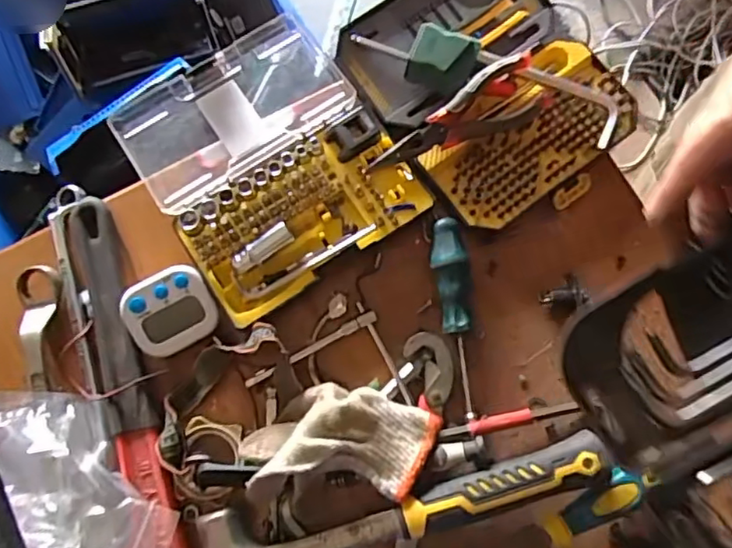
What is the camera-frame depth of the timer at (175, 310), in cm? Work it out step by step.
Edges: (129, 332), (210, 291)
Actual size across the view ≈ 7.2 cm
Apparent size = √((210 - 129)² + (332 - 291)²) = 91 px
Focal length ≈ 590 px
Depth = focal length · actual size / apparent size = 590 · 7.2 / 91 = 46.7 cm
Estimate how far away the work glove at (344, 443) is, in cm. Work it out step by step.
Edges: (247, 495), (441, 419)
Actual size across the view ≈ 15.3 cm
Apparent size = √((441 - 247)² + (495 - 419)²) = 208 px
Depth = focal length · actual size / apparent size = 590 · 15.3 / 208 = 43.4 cm
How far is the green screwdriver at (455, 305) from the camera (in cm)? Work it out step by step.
Edges: (437, 220), (475, 415)
Actual size across the view ≈ 15.7 cm
Apparent size = √((475 - 437)² + (415 - 220)²) = 199 px
Depth = focal length · actual size / apparent size = 590 · 15.7 / 199 = 46.5 cm
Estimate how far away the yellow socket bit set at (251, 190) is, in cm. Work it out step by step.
Edges: (177, 77), (310, 285)
Actual size across the view ≈ 20.4 cm
Apparent size = √((310 - 177)² + (285 - 77)²) = 247 px
Depth = focal length · actual size / apparent size = 590 · 20.4 / 247 = 48.7 cm
